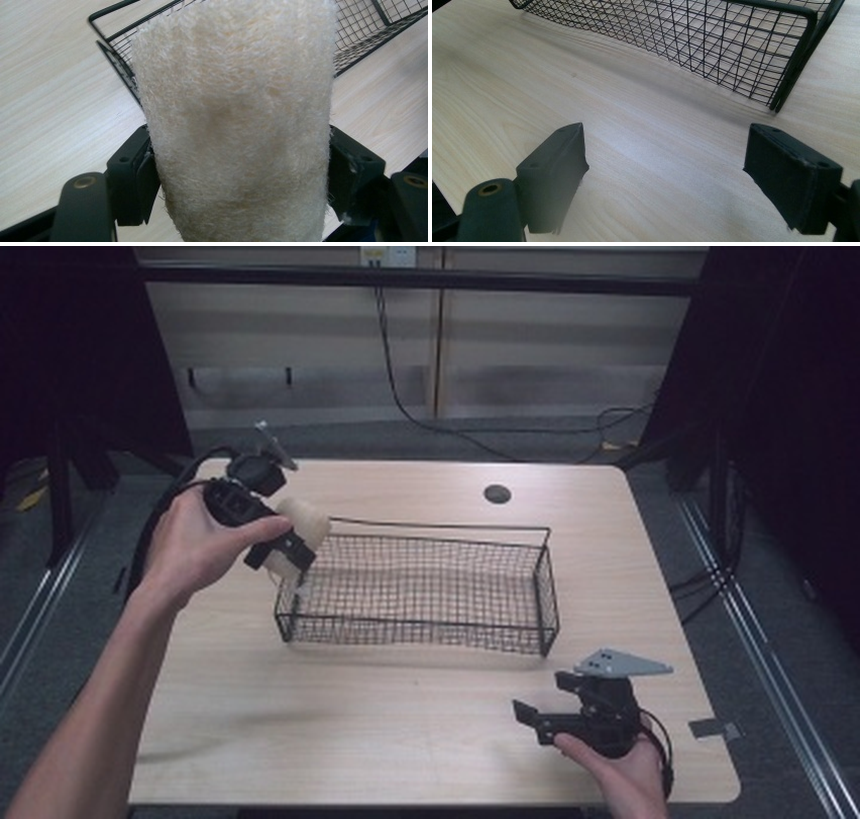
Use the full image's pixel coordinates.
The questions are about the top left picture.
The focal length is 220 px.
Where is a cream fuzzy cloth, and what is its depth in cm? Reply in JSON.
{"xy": [237, 125], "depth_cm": 5.6}
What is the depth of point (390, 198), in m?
0.062
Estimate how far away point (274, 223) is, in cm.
6.6
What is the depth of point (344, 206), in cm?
7.3
